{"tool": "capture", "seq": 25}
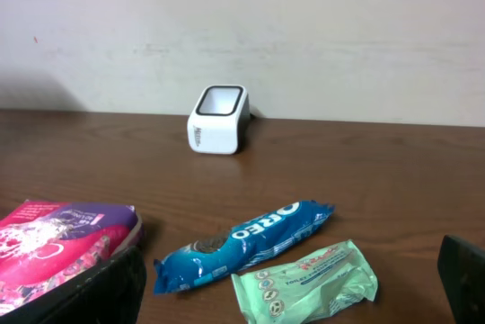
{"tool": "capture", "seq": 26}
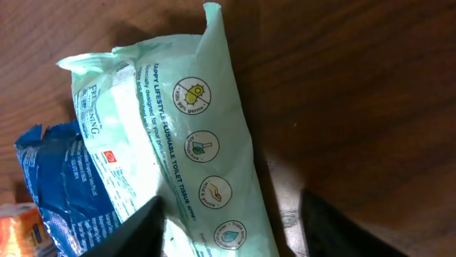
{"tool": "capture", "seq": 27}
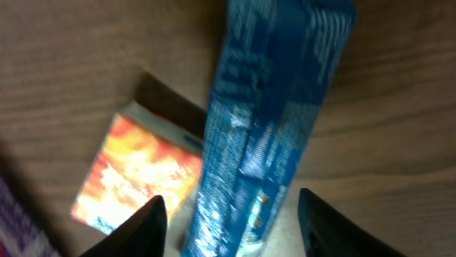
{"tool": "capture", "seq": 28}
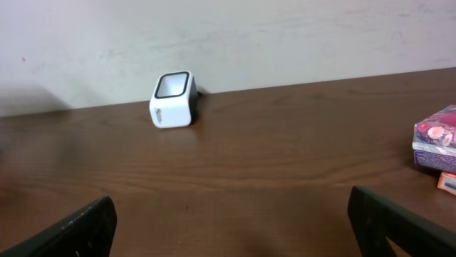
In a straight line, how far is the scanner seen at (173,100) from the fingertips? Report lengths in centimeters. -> Approximately 39.1 centimetres.
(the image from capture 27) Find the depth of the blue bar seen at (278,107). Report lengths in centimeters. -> The camera is 9.4 centimetres from the blue bar seen at (278,107).
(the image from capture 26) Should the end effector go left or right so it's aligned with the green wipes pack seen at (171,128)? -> For the green wipes pack seen at (171,128), it's left.
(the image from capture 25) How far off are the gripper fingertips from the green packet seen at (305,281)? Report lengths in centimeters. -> Around 16.3 centimetres, I'd say.
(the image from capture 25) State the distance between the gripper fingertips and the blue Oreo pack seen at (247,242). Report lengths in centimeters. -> Estimated at 20.0 centimetres.
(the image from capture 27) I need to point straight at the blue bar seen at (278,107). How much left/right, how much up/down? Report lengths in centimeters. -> 2.1 centimetres right and 4.0 centimetres up, then it's aligned.
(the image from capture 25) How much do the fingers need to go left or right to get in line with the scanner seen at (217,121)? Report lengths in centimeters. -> Probably 11.2 centimetres left.
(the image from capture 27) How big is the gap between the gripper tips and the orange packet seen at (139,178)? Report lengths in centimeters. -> Around 5.6 centimetres, I'd say.
